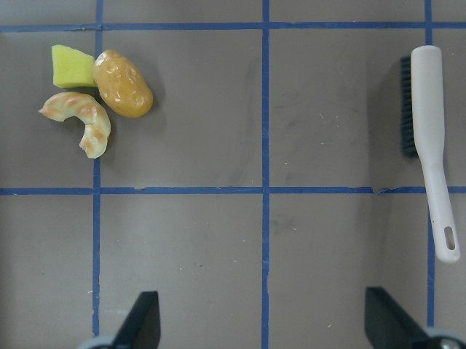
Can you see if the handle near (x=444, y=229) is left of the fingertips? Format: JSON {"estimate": false}
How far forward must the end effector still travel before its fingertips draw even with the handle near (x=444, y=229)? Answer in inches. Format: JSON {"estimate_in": 9.5}
